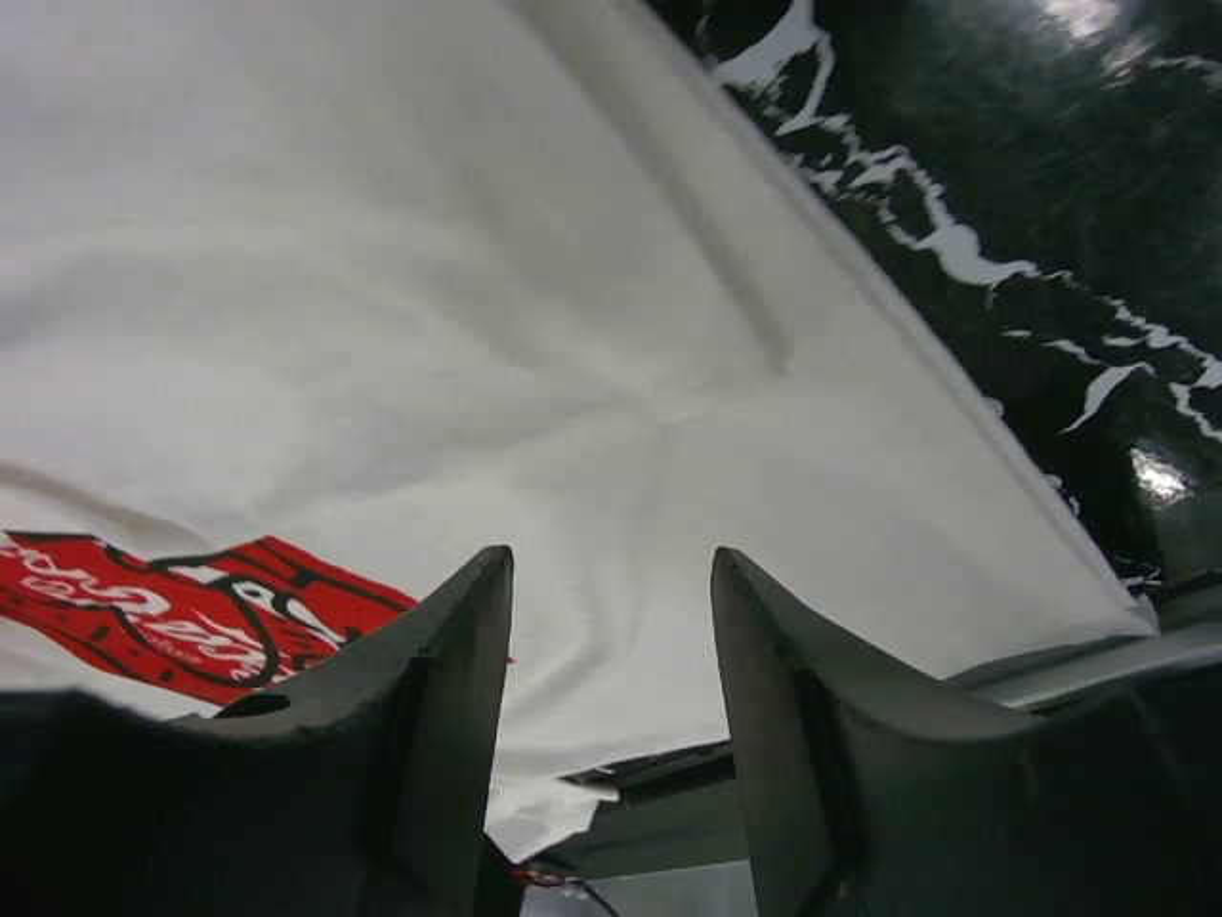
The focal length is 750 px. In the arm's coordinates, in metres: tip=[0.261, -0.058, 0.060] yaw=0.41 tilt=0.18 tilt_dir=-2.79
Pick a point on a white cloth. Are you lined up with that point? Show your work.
White cloth: at (392, 285)
Going straight down, the gripper lands at: (650, 382)
Offset right in the image ≈ -0.060 m
Offset up in the image ≈ 0.024 m
Image right, in the arm's axes = (cos(yaw), sin(yaw)) = (cos(0.41), sin(0.41)) = (0.917, 0.399)
Image up, in the arm's axes = (-sin(yaw), cos(yaw)) = (-0.399, 0.917)
Move = offset right × image right + offset up × image up = -0.060 × (0.917, 0.399) + 0.024 × (-0.399, 0.917) = (-0.065, -0.002) m
Target = tip + move = (0.261, -0.058) + (-0.065, -0.002) = (0.196, -0.060) m
Length of the move = √((-0.065)² + (-0.002)²) = 0.065 m
Lined up (within 0.02 m)? 0.065 ≥ 0.02, so no
